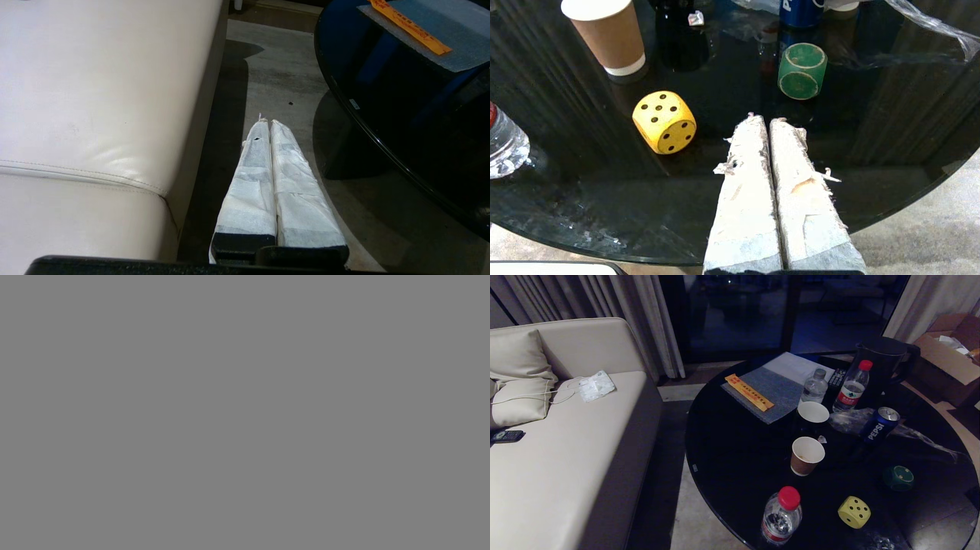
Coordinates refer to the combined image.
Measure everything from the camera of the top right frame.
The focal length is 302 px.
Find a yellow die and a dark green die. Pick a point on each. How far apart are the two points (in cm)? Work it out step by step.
Yellow die: pixel (665, 122), depth: about 29.3 cm
Dark green die: pixel (802, 70), depth: about 33.1 cm
Offset across the image: about 15.4 cm
Depth offset = 33.1 - 29.3 = 3.8 cm
Distance = sqrt(offset across the image^2 + depth offset^2) = sqrt(15.4^2 + 3.8^2) = 15.9 cm
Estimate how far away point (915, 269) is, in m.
0.653
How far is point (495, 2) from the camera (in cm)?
52.5
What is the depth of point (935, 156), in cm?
31.9
